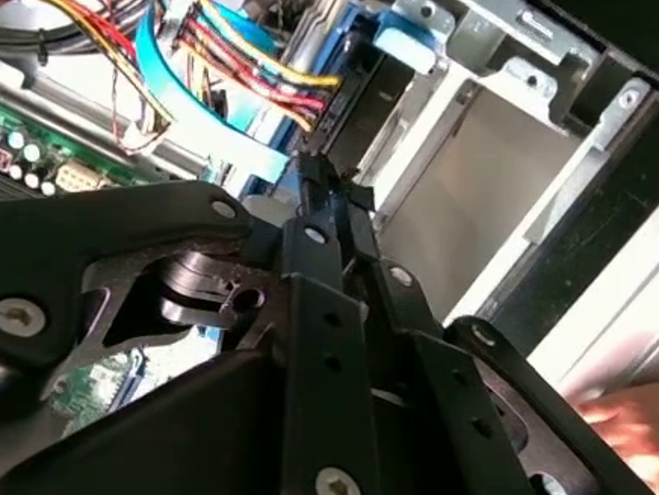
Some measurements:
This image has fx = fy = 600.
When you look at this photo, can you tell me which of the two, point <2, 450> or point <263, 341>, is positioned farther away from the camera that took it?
point <263, 341>
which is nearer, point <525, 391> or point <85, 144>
point <525, 391>
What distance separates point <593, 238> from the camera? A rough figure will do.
around 7 inches
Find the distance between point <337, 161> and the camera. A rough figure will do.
around 7 inches
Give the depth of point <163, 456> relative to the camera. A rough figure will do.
around 3 inches
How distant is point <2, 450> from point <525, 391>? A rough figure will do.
around 3 inches
